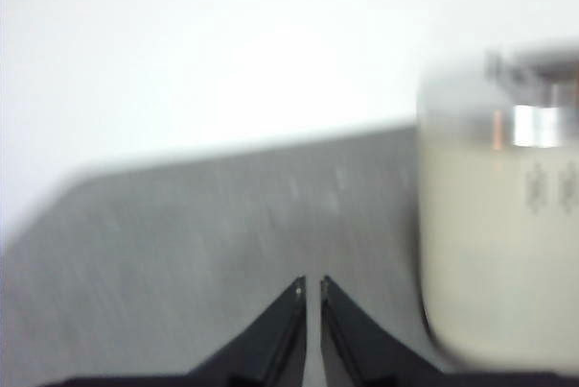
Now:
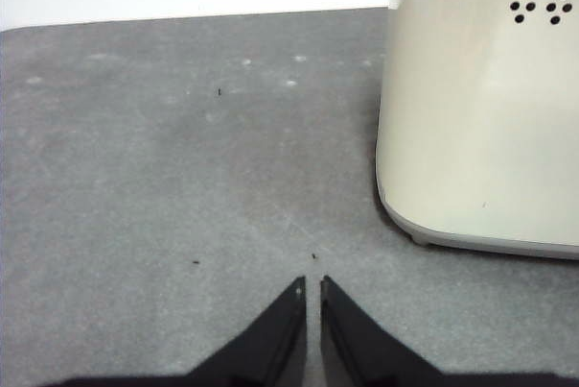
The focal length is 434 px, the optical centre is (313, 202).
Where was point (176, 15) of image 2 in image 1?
[231, 149]
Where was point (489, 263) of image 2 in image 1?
out of view
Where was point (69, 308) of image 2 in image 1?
out of view
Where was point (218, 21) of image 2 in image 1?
[267, 152]
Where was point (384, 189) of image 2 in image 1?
[434, 317]
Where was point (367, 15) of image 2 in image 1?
[401, 138]
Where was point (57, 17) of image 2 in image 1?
[129, 157]
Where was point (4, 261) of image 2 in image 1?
out of view
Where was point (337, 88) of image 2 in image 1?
[379, 210]
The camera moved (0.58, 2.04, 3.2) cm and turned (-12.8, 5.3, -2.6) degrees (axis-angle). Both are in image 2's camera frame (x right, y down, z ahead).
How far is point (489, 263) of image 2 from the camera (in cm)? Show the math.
Same point in image 1: out of view, so can't triangulate
Depth ≈ 25.8 cm
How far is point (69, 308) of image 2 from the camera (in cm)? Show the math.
Same point in image 1: out of view, so can't triangulate
Depth ≈ 24.5 cm
